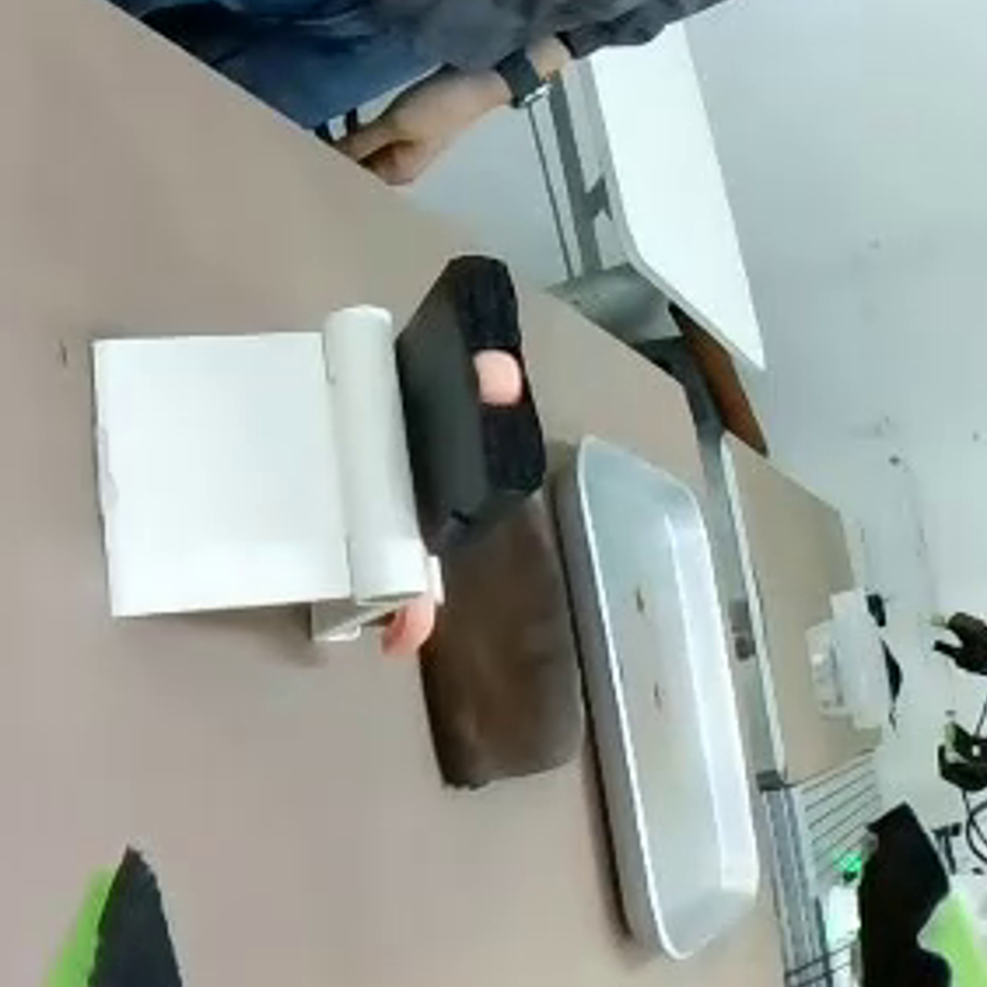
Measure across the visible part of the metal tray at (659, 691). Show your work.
Actual size ≈ 36.4 cm
Edge pixels: (621, 448), (700, 949)
Apparent size = √((700 - 621)² + (949 - 448)²) = 507 px
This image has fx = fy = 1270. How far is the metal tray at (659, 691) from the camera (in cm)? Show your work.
Distance = focal length · actual size / apparent size = 1270 · 36.4 / 507 = 91.2 cm
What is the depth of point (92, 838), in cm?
39.3
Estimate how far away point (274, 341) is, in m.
0.470
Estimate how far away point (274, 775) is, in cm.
49.0
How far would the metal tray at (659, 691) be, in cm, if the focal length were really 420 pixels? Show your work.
Distance = focal length · actual size / apparent size = 420 · 36.4 / 507 = 30.2 cm
